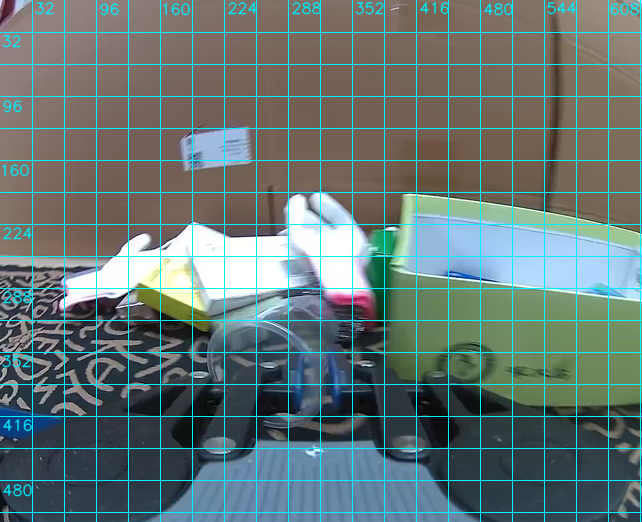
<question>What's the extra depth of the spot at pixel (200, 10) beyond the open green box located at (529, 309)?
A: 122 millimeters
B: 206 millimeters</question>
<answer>A</answer>
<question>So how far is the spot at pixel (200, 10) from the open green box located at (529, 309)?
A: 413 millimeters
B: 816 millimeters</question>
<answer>A</answer>
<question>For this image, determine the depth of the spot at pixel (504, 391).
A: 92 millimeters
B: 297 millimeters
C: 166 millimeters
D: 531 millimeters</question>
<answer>C</answer>
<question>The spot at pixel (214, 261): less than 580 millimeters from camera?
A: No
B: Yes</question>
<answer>B</answer>
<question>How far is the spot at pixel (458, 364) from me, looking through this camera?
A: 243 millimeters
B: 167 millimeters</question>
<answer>B</answer>
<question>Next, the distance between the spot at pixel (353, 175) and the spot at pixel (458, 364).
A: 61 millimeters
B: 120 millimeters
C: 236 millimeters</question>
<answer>C</answer>
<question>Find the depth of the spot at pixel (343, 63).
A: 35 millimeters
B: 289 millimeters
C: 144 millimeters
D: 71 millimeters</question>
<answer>B</answer>
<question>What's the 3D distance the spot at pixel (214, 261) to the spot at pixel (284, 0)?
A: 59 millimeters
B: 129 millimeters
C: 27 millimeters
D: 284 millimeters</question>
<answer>D</answer>
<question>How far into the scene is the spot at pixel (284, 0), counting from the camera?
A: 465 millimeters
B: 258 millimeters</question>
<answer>B</answer>
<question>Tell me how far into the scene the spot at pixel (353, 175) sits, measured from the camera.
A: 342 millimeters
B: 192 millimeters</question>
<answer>A</answer>
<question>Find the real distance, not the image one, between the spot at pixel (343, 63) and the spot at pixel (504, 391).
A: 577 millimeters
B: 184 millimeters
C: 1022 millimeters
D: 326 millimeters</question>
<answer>D</answer>
